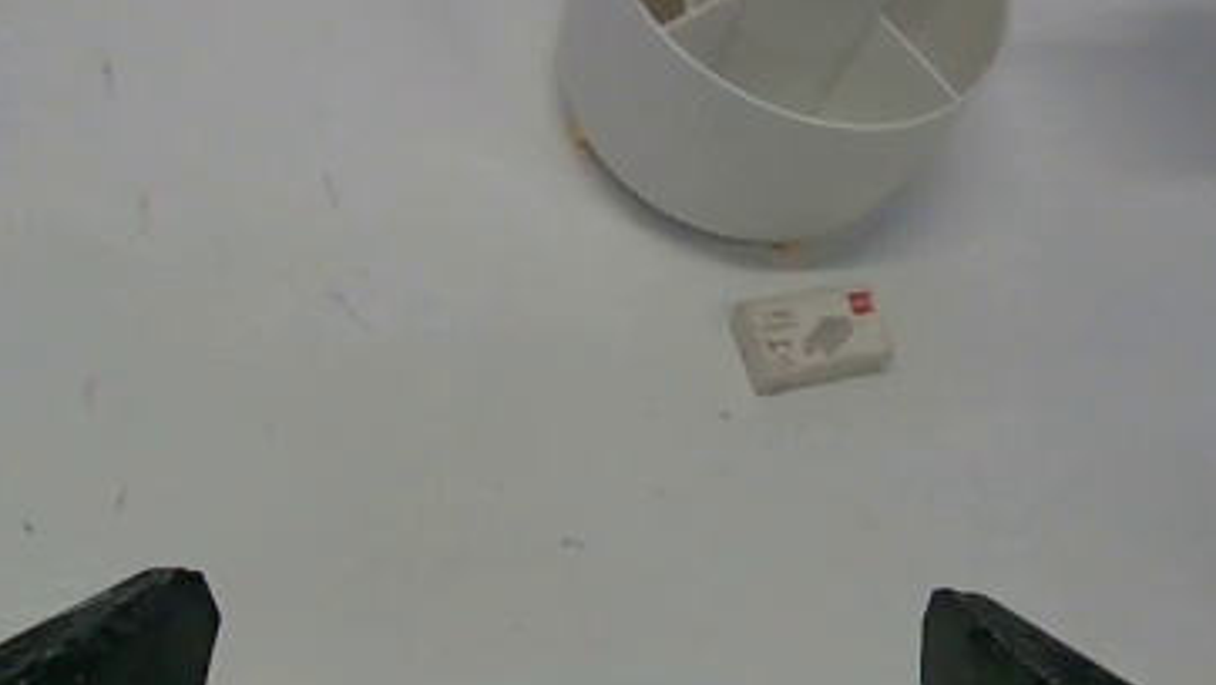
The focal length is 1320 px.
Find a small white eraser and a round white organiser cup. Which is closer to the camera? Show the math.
Small white eraser: pixel (824, 334), depth ≈ 48.1 cm
Round white organiser cup: pixel (764, 115), depth ≈ 41.2 cm
Comparison: 41.2 < 48.1
Closer to the camera: round white organiser cup
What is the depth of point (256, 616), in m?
0.404
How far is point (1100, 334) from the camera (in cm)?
53.4
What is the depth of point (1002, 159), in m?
0.555
